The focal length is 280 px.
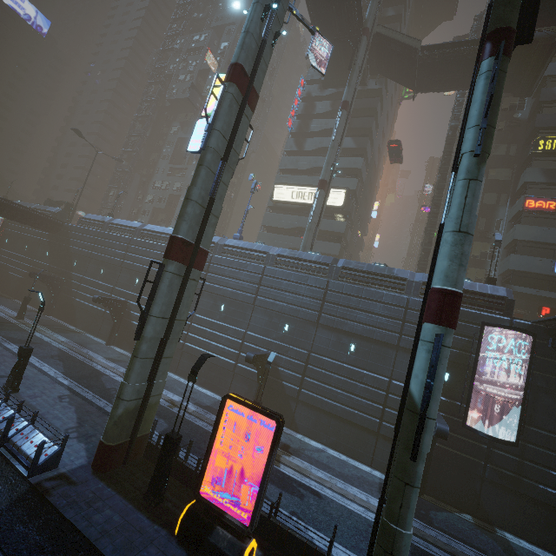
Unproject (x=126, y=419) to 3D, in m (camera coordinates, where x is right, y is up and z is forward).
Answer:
(-6.36, -5.92, 11.66)

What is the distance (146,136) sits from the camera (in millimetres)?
56781

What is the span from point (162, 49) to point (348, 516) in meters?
80.7

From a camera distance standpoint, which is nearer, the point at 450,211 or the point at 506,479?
the point at 450,211

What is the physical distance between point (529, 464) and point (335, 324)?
13324 millimetres

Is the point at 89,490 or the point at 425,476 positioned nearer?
the point at 89,490

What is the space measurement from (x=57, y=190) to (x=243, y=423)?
3019 inches

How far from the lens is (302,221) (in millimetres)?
37625

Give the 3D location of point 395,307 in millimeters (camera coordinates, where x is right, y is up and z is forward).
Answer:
(8548, -2176, 20188)

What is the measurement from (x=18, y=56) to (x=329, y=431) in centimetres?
11475

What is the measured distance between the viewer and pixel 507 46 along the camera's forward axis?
9008 mm

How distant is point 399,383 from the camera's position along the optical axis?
751 inches

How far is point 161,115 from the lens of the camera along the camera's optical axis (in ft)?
189

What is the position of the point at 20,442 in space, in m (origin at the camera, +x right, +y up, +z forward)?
(-10.34, -6.61, 11.16)

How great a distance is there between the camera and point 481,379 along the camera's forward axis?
17.6 meters

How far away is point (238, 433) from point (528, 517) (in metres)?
17.1

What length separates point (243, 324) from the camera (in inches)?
974

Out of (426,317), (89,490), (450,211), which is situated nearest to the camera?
(426,317)

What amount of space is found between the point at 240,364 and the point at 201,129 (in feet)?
58.5

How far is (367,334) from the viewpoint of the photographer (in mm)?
20500

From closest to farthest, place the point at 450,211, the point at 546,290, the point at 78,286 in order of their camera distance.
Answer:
the point at 450,211
the point at 546,290
the point at 78,286

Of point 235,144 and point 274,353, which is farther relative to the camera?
point 274,353

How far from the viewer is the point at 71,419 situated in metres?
14.4
